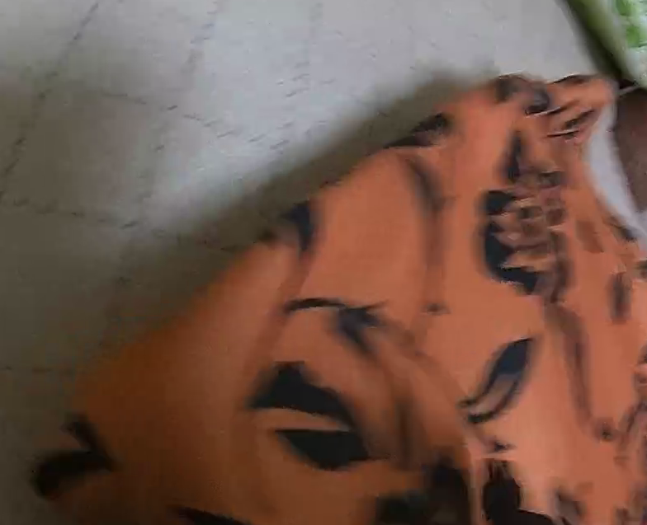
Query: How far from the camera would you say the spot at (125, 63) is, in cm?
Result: 12.0
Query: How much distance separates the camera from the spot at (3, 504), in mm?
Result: 75
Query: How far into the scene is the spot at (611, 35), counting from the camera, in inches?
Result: 12.6
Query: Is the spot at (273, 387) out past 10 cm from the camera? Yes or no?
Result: no
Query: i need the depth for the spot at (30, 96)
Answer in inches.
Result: 4.1
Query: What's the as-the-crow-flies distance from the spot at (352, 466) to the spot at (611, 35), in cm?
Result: 38.8
